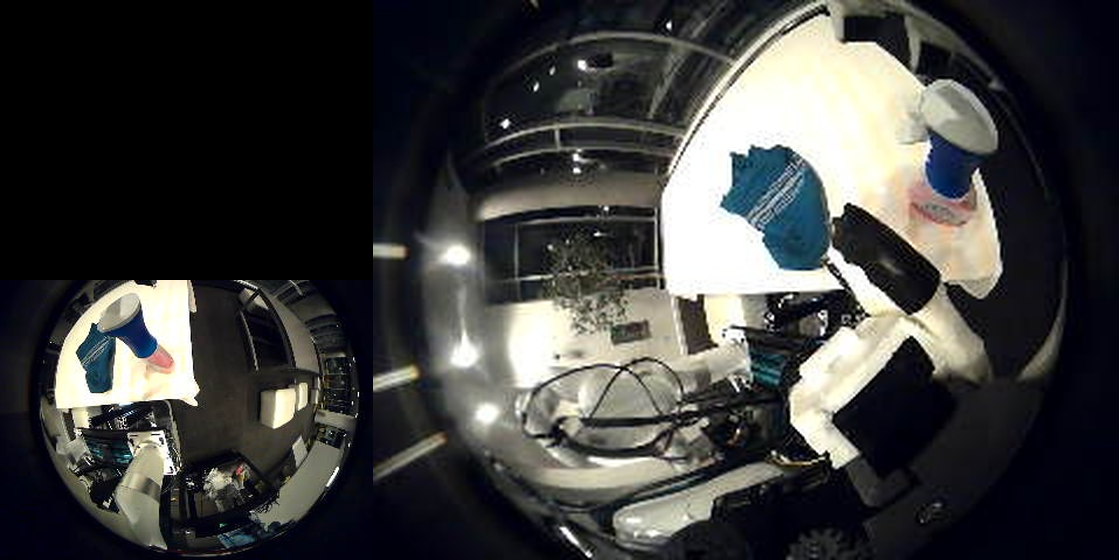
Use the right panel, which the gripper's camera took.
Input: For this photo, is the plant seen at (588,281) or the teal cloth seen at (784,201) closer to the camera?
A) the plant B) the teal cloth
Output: B
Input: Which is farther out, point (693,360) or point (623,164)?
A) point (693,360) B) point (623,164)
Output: B
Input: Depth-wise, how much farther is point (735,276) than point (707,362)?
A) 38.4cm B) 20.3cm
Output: B
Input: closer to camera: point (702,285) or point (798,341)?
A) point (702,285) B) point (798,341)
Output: B
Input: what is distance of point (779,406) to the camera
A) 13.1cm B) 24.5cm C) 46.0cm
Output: C
